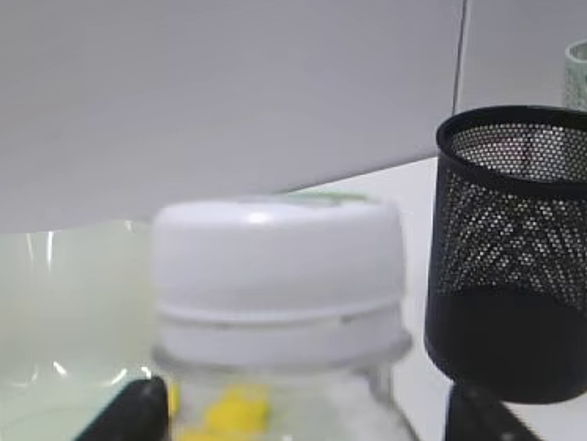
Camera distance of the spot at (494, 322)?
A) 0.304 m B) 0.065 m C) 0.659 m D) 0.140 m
A)
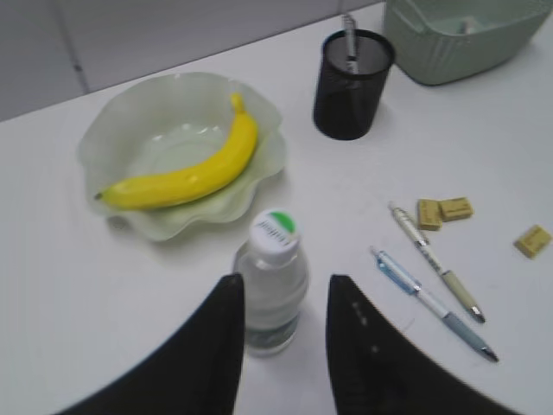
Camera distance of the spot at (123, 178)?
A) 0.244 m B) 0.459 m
B)
